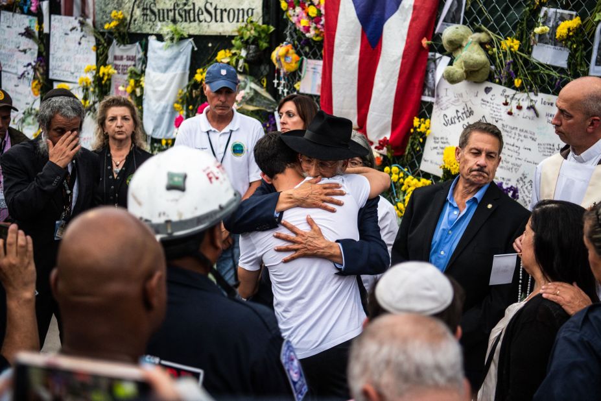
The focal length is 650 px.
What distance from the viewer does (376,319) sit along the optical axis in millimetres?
1478

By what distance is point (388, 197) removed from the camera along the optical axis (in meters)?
5.84

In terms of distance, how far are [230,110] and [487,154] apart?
248 cm

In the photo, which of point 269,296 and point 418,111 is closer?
point 269,296

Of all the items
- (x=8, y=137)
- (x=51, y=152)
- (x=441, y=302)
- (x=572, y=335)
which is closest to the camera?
(x=441, y=302)

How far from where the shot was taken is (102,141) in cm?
504

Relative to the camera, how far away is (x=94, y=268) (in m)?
1.42

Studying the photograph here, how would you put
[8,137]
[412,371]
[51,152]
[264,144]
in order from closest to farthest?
[412,371] < [264,144] < [51,152] < [8,137]

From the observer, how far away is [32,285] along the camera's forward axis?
93.4 inches

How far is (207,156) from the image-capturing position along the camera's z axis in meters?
2.02

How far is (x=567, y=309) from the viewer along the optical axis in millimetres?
2510

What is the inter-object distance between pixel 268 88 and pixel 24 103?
4.25 meters

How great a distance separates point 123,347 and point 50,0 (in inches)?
328

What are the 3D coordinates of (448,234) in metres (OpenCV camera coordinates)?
(0.85, 0.20, 3.71)

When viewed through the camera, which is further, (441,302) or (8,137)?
(8,137)

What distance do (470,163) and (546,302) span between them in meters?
1.30

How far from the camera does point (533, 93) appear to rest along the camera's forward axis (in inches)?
195

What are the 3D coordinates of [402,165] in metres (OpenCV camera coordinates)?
(0.91, -0.32, 5.81)

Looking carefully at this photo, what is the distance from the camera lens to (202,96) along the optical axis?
7.25 m

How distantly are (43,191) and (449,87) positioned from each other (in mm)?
3277

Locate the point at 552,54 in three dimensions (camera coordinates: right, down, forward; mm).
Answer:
(1890, -1094, 4867)

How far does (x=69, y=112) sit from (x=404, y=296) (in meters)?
3.19

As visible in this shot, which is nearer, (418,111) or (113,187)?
(113,187)
